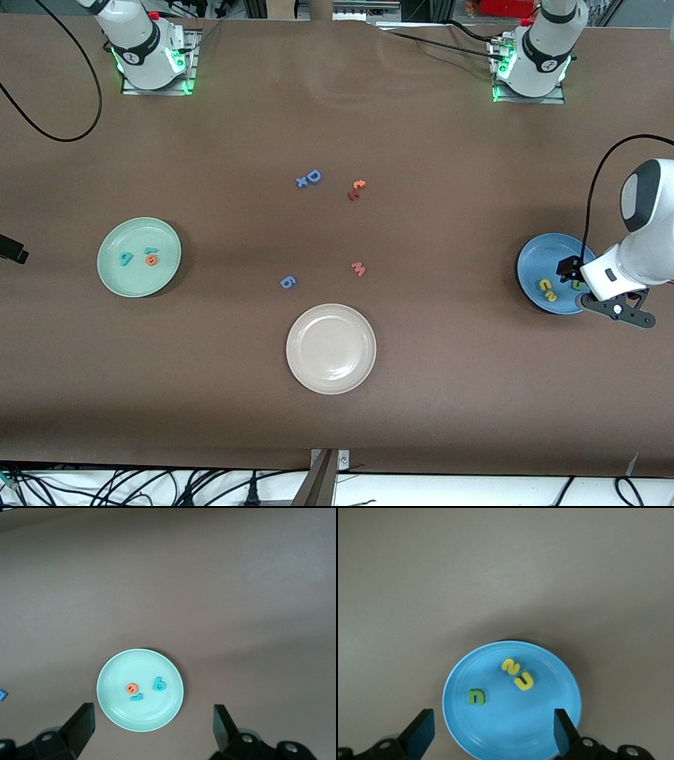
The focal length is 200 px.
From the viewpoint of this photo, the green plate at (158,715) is 490 millimeters away.
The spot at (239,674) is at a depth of 477 millimeters.
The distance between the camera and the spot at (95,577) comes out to 458 millimeters.
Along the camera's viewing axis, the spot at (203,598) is 457 millimeters out.
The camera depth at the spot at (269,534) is 435 millimeters.
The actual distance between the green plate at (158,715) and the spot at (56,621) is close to 328 millimeters.
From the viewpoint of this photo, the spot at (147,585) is 457 millimeters away.
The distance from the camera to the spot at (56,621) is 474 millimeters.
